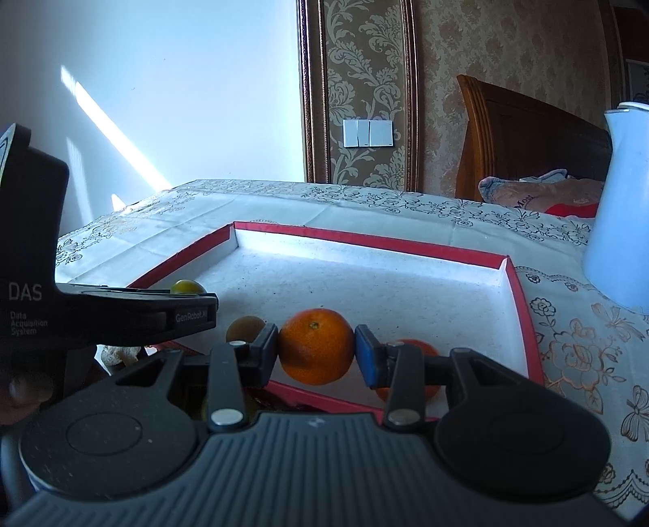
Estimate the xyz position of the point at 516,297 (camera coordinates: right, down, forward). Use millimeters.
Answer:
(167, 33, 208)

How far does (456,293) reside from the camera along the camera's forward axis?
260mm

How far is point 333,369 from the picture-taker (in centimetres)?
12.8

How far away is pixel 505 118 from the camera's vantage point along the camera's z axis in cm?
97.6

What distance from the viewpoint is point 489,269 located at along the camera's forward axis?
0.860ft

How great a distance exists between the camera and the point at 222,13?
684 millimetres

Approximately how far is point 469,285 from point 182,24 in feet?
3.398

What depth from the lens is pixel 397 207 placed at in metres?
0.495

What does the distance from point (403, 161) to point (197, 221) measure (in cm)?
76.9

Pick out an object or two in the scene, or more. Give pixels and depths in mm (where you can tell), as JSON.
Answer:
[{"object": "brownish fruit", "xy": [244, 327], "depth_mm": 204}, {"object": "green fruit", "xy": [188, 287]}, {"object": "pale blue jug", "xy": [621, 211]}, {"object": "orange", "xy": [316, 352], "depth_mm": 128}]

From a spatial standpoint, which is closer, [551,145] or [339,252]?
[339,252]

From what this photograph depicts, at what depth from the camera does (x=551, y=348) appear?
7.19 inches

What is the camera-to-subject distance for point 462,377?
6.8 cm

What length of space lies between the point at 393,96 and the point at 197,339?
3.158ft

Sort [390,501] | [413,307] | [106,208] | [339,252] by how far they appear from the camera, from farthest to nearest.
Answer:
[106,208], [339,252], [413,307], [390,501]

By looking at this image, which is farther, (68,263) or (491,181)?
(491,181)

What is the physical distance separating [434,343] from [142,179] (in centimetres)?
97.8

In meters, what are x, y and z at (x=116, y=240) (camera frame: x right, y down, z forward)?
(-0.337, -0.028, 0.436)
